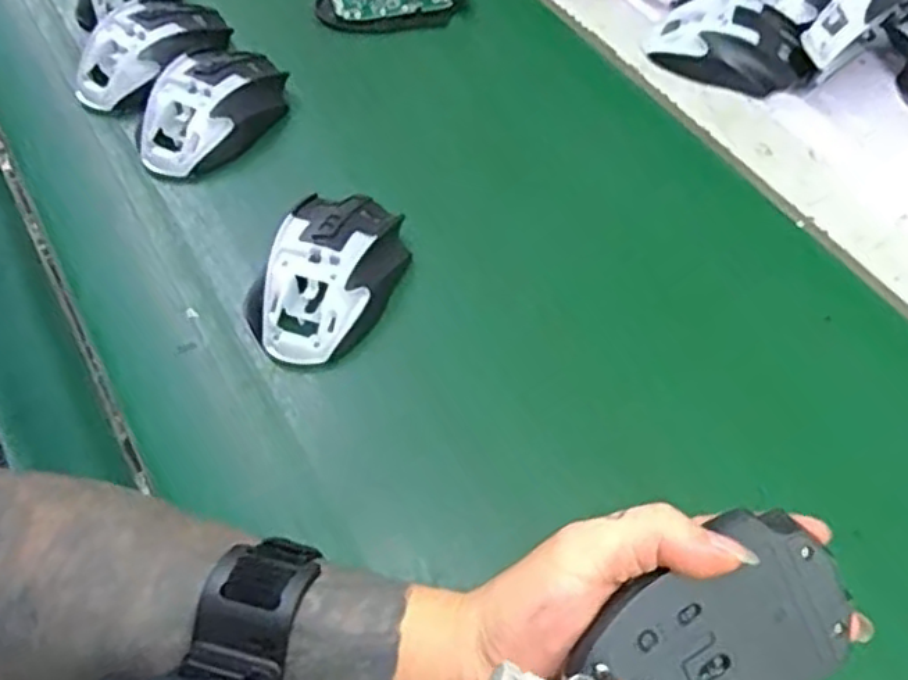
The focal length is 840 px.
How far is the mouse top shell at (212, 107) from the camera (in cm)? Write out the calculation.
Endpoints: (142, 112), (286, 112)
Real size ≈ 9.5 cm
Apparent size = 286 - 142 = 144 px
Distance = focal length * real size / apparent size = 840 * 9.5 / 144 = 55.4 cm
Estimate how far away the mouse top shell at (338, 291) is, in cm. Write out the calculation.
Endpoints: (369, 198), (277, 363)
Real size ≈ 10.6 cm
Apparent size = sqrt((369 - 277)^2 + (363 - 198)^2) = 189 px
Distance = focal length * real size / apparent size = 840 * 10.6 / 189 = 47.1 cm
